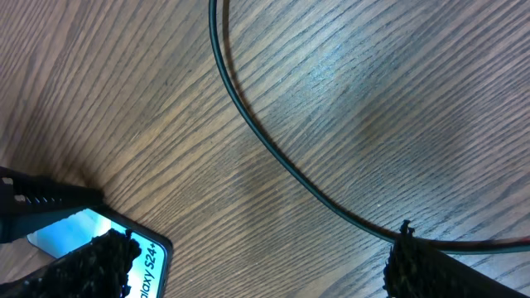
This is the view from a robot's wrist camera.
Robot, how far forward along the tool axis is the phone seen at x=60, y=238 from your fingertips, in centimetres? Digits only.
11.8

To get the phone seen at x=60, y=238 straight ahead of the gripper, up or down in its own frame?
down

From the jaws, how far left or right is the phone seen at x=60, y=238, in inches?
left 7.5

